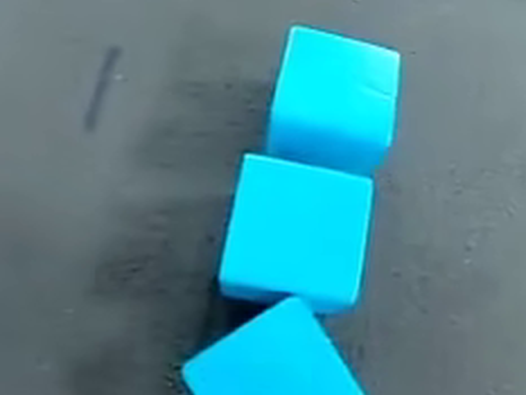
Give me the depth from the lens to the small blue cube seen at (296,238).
10.4cm
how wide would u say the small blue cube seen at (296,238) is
3.1cm
